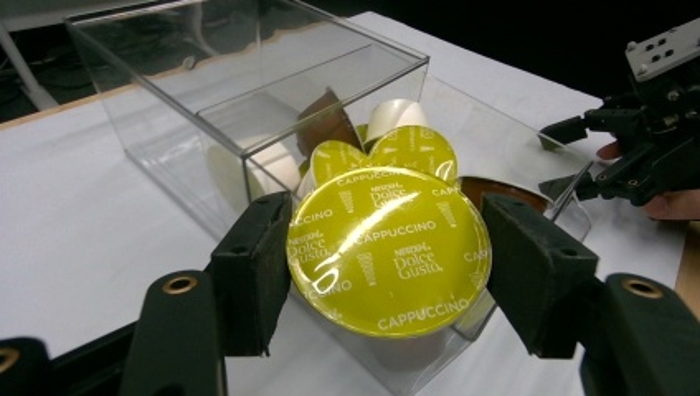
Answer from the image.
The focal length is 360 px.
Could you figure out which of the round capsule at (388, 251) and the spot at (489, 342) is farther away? The spot at (489, 342)
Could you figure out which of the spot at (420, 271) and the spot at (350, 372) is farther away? The spot at (350, 372)
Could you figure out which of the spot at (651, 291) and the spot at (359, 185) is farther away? The spot at (359, 185)
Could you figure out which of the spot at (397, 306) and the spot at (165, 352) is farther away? The spot at (397, 306)
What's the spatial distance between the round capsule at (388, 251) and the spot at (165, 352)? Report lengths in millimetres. Roughly 53 millimeters
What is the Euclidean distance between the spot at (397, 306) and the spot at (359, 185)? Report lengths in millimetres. Roughly 33 millimeters
